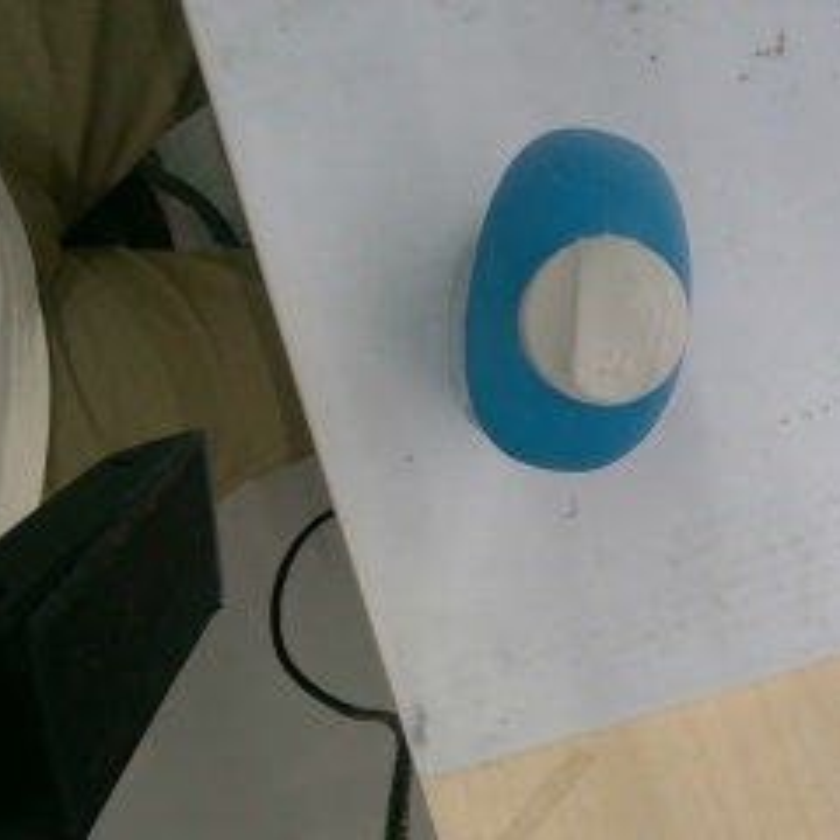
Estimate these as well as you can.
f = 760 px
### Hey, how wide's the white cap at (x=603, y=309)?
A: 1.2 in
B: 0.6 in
A: 1.2 in

